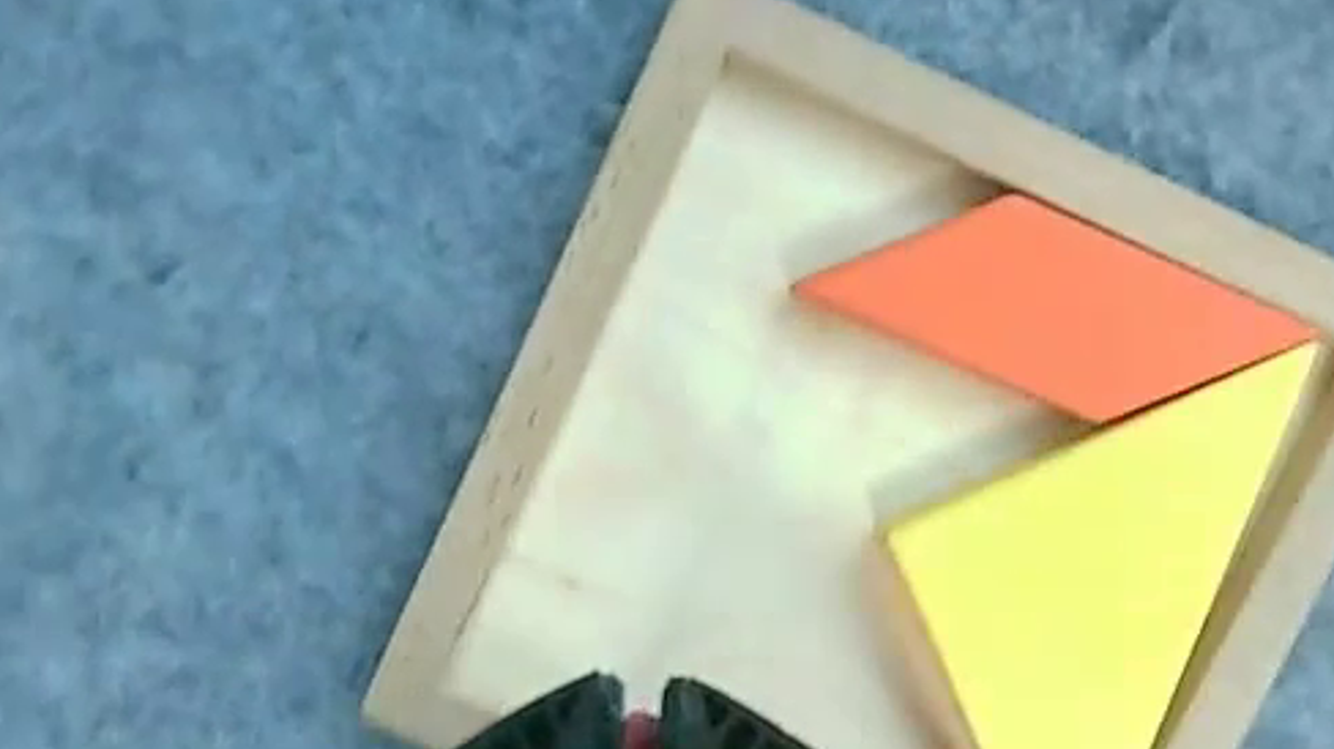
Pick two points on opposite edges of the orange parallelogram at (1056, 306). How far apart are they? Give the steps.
Real size ~ 2.7 cm
Endpoints: (1020, 390), (1093, 225)
Size in pixels = sqrt((1093 - 1020)**2 + (390 - 225)**2) = 180 px
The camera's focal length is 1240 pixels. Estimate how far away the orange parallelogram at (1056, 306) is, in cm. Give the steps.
Distance from the camera = focal length * real size / size in pixels = 1240 * 2.7 / 180 = 18.6 cm
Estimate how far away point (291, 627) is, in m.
0.19
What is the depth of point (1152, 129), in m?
0.19
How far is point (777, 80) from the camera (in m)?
0.19
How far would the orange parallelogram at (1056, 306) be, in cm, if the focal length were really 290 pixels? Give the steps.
Distance from the camera = focal length * real size / size in pixels = 290 * 2.7 / 180 = 4.3 cm
